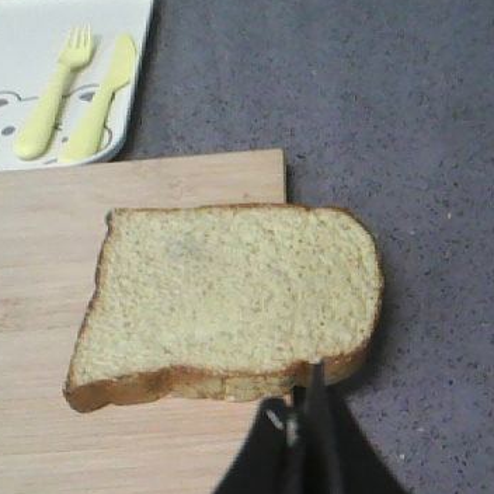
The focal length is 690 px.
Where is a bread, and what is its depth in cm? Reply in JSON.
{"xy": [218, 302], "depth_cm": 32.7}
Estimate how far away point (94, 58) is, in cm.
54.2
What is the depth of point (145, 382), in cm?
30.4
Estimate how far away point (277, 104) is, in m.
0.489
